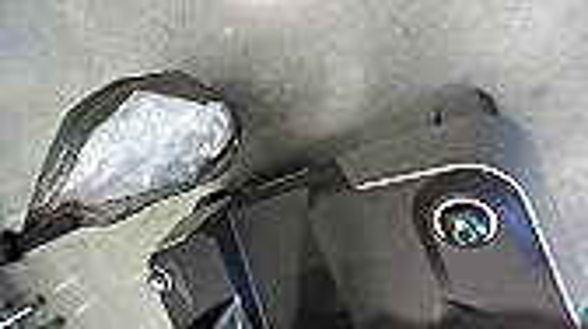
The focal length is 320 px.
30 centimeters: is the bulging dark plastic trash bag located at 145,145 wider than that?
nope
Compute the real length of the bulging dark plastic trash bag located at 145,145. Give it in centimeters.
28.9 centimeters
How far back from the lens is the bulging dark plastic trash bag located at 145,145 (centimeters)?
46.0 centimeters
